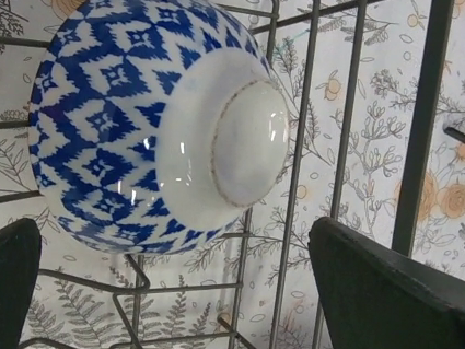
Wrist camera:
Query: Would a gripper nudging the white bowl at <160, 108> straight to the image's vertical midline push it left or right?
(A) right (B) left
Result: A
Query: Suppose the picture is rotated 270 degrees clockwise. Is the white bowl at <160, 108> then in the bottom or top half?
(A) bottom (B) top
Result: A
